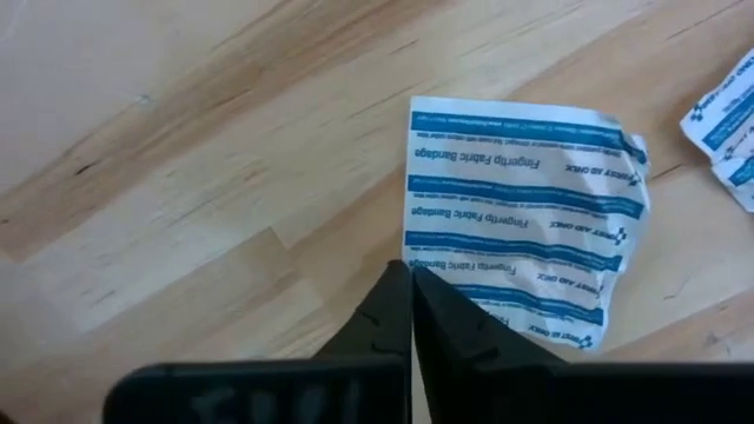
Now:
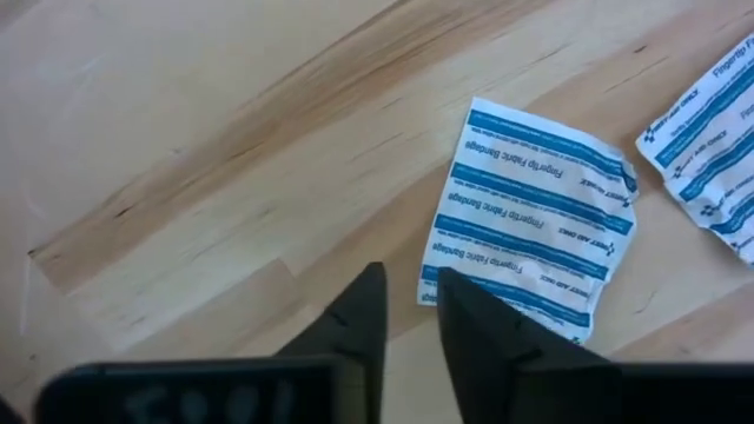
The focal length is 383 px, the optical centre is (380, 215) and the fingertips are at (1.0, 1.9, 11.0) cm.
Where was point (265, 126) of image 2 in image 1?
[250, 70]
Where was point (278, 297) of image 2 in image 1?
[268, 271]
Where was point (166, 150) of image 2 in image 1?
[132, 95]
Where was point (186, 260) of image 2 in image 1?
[161, 228]
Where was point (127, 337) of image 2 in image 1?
[95, 314]
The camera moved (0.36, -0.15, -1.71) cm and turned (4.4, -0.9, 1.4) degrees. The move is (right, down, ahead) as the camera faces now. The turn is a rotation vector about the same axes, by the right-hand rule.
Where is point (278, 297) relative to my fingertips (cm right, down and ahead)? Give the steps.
Same point in image 1: (268, 271)
Lens distortion: small
Without the rotation = (268, 271) rotated by (-4.4, 0.9, -1.4) degrees = (275, 304)
Disparity in y = 304 - 297 = 7 px, too small to triangulate
Depth by eye ≈ 12.3 cm
Right of the camera = (x - centre x) · depth / focal length = (278 - 380) · 12.3 / 383 = -3.3 cm
Down from the camera = (y - centre y) · depth / focal length = (297 - 215) · 12.3 / 383 = 2.6 cm
Offset = (right, down, depth) - fingertips = (-3.3, 2.6, 12.3) - (1.0, 1.9, 11.0) = (-4.3, 0.7, 1.3) cm
Between the fingers? maybe
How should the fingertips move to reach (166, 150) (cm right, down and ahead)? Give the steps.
Same point in image 1: (132, 95)
Lens distortion: small
Without the rotation = (132, 95) rotated by (-4.4, 0.9, -1.4) degrees = (143, 133)
Disparity in x = 143 - 166 = -23 px
Pixels from centre = 143 - 380 = -237 px
Depth = (focal length · move right - pixels from centre · move ahead) / disparity = (383 · 0.36 - (-237) · (-1.71)) / (-23) = (137.88 - 405.27) / (-23) = -267.39 / (-23) = 11.6 cm
Right of the camera = (x - centre x) · depth / focal length = (166 - 380) · 11.6 / 383 = -6.5 cm
Down from the camera = (y - centre y) · depth / focal length = (150 - 215) · 11.6 / 383 = -2.0 cm
Offset = (right, down, depth) - fingertips = (-6.5, -2.0, 11.6) - (1.0, 1.9, 11.0) = (-7.5, -3.9, 0.6) cm
Between the fingers? no
